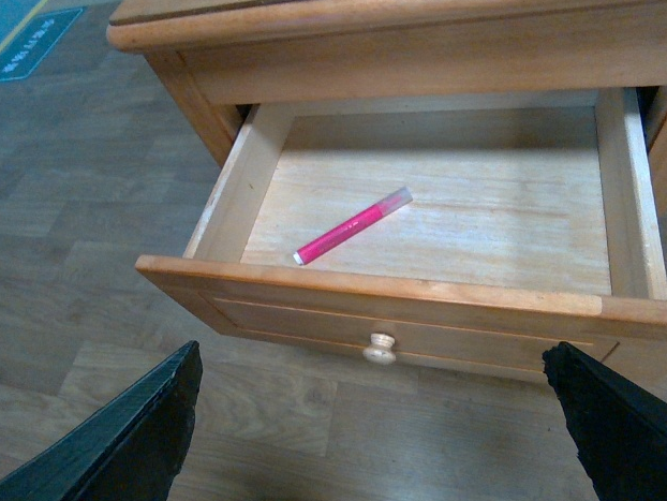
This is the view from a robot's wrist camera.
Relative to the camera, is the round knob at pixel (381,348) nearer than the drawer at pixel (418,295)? no
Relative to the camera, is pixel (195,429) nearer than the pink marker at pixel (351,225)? no
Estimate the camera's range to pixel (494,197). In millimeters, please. 394
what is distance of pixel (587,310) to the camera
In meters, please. 0.225
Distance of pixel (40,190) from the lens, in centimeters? 109.6
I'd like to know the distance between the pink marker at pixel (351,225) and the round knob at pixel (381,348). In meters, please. 0.136
